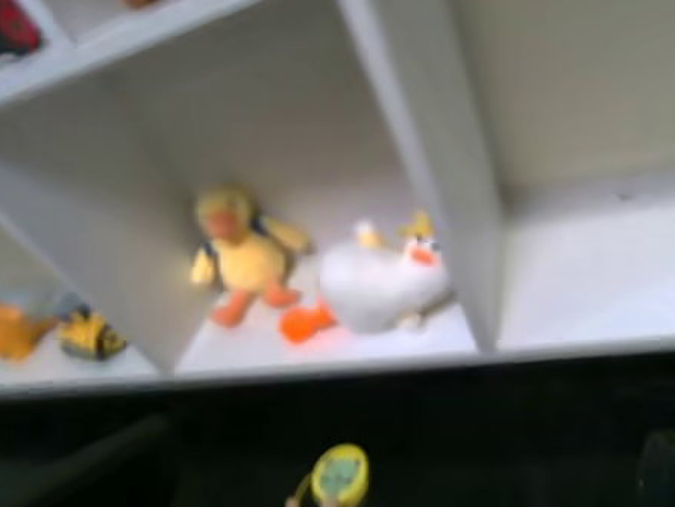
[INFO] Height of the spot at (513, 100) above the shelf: 9 centimeters.
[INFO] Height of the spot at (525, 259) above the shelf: 0 centimeters.
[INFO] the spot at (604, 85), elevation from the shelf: 9 centimeters.
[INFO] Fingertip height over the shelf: 20 centimeters.
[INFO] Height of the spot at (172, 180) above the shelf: 12 centimeters.
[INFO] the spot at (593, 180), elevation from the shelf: 0 centimeters.
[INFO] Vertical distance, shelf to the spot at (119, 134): 19 centimeters.
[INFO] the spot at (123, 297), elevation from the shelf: 8 centimeters.
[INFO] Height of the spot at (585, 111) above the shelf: 7 centimeters.
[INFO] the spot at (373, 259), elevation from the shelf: 6 centimeters.
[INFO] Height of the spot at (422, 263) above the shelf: 6 centimeters.
